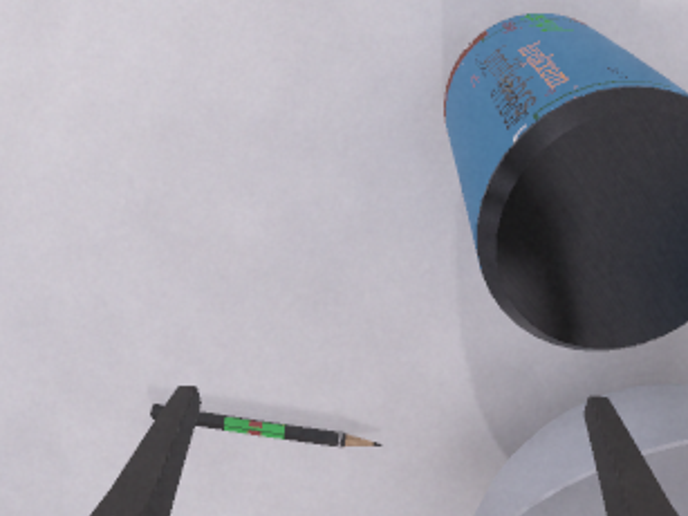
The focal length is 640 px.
Input: between the can seen at [592, 185] and the surface at [16, 23] which is further from camera
Output: surface at [16, 23]
Input: What's the distance to the pencil seen at [274, 429] from the camera position in centimeters?
Output: 32.5
Input: Please report how much more distance separates the camera from the surface at [424, 434] than from the surface at [420, 288]. [centimeters]
Output: 4.7
Input: So how far away from us is the surface at [169, 133] in this picture in centimeters?
Output: 25.2
Input: Of the surface at [104, 205] and the surface at [556, 149], which lies nearer to the camera?
Output: surface at [556, 149]
Input: The pencil seen at [274, 429] to the surface at [16, 23], how far in centimeters?
Output: 23.2
